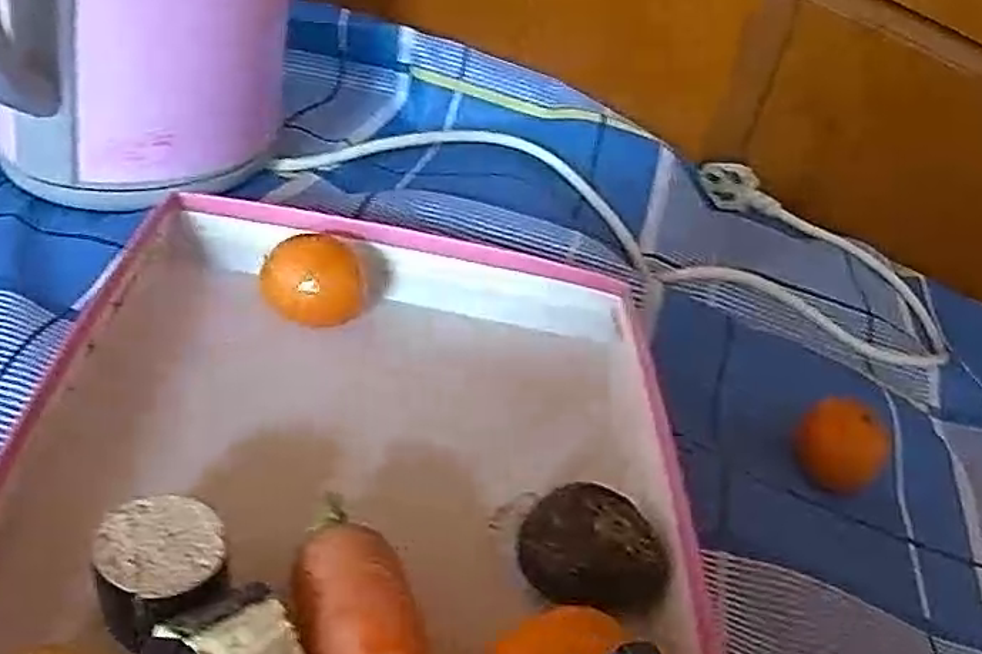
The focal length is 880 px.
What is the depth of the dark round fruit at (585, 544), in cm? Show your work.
Physical span: about 4.4 cm
Edge pixels: (517, 532), (668, 560)
Span in pixels = sqrt((668 - 517)^2 + (560 - 532)^2) = 154 px
Depth = focal length * physical span / span in pixels = 880 * 4.4 / 154 = 25.1 cm
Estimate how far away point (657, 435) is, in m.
0.28
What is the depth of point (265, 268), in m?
0.31
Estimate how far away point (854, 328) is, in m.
0.41
